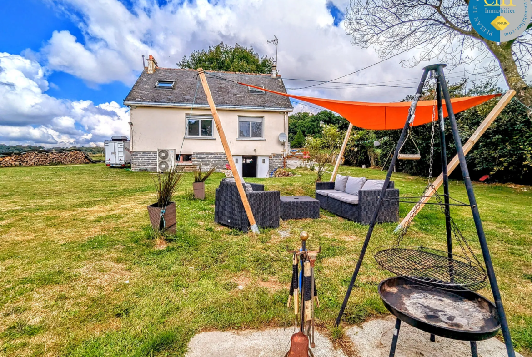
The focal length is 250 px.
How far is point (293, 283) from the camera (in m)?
1.44
